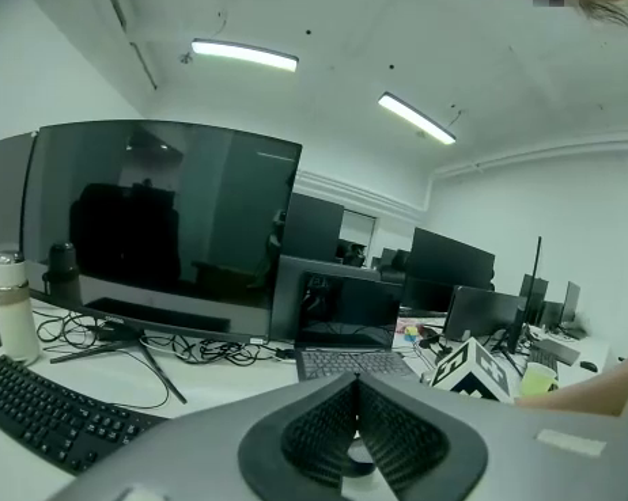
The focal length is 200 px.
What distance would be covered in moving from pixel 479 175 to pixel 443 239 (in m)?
2.885

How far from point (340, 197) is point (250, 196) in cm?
332.3

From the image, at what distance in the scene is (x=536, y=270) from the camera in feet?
1.268

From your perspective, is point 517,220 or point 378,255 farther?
point 378,255

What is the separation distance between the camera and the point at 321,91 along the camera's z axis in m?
2.662

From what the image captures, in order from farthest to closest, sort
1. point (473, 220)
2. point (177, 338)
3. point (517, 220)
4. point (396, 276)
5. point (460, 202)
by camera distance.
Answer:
point (460, 202) → point (473, 220) → point (517, 220) → point (396, 276) → point (177, 338)

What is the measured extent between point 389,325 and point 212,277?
0.501m

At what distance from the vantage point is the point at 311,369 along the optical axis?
16.87 inches

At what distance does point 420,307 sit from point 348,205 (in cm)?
304.2

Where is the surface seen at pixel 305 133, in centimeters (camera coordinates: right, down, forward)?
(-18.4, -183.7, 309.0)

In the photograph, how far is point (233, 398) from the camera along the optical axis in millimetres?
318

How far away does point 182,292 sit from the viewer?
329mm

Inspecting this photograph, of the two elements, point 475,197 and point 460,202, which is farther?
point 460,202

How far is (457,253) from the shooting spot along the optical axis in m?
0.852

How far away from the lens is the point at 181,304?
330 millimetres

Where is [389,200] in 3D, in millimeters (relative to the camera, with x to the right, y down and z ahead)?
(1279, -900, 3373)

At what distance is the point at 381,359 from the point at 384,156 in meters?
3.597

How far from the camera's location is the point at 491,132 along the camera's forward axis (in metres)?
2.159

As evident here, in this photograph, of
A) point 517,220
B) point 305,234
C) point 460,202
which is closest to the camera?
point 305,234

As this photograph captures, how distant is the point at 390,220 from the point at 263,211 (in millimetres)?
3824

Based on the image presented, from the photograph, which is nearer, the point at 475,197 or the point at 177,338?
the point at 177,338

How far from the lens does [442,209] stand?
10.424ft

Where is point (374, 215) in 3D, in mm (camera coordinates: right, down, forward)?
(1135, -695, 3791)
